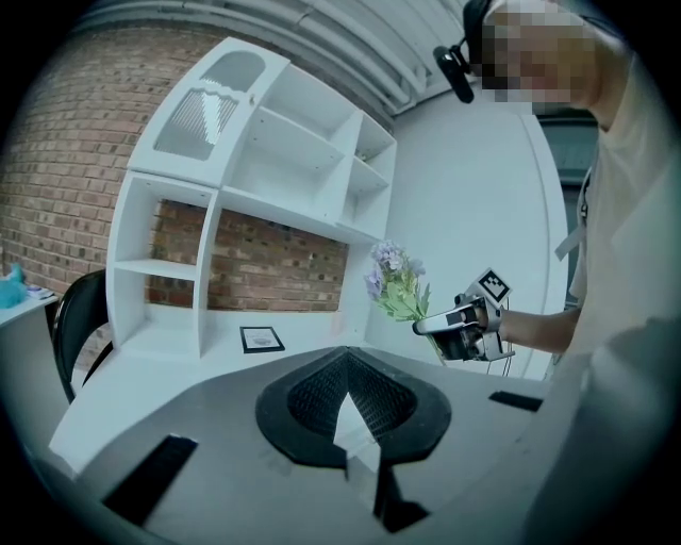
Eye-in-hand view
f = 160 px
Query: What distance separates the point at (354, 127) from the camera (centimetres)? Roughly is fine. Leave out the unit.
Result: 59
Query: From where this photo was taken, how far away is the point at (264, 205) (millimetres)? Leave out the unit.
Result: 465
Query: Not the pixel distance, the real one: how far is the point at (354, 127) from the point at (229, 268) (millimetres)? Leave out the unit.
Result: 862
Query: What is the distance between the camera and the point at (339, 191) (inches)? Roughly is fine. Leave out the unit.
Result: 23
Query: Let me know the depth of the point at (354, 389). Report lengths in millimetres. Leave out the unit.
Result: 96
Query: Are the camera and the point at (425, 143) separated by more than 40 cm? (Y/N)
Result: Y
